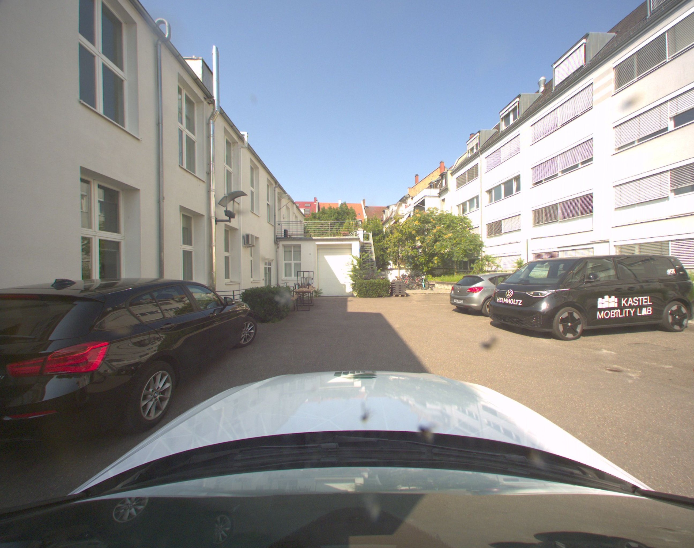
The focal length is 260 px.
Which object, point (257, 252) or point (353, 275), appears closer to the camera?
point (257, 252)

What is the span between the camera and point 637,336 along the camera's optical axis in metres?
5.83

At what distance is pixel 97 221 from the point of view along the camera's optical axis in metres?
5.56

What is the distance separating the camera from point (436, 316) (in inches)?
350

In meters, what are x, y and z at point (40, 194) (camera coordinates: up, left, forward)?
(1.24, 5.06, 4.22)

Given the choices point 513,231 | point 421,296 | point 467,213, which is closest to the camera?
point 421,296

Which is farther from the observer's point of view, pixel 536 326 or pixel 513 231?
pixel 513 231

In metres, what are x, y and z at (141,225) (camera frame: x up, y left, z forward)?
(1.12, 5.08, 6.28)

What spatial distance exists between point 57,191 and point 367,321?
7137mm

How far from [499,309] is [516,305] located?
0.48m

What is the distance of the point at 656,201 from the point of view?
39.3ft

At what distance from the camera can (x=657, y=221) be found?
466 inches

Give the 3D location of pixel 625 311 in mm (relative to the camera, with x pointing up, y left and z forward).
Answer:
(-889, -6362, 6032)

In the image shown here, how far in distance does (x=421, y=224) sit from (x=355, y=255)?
9.42 meters

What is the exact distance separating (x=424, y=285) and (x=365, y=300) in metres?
8.01

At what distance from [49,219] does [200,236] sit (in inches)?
187

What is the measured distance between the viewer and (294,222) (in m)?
24.4

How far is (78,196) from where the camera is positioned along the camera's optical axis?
189 inches

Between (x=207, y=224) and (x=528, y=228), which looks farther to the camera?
(x=528, y=228)

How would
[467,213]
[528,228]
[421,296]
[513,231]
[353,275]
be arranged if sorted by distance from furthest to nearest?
[467,213] > [513,231] > [528,228] > [353,275] > [421,296]

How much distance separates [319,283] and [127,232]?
42.2ft

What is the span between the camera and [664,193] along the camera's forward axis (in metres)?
11.6

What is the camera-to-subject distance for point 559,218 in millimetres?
16687
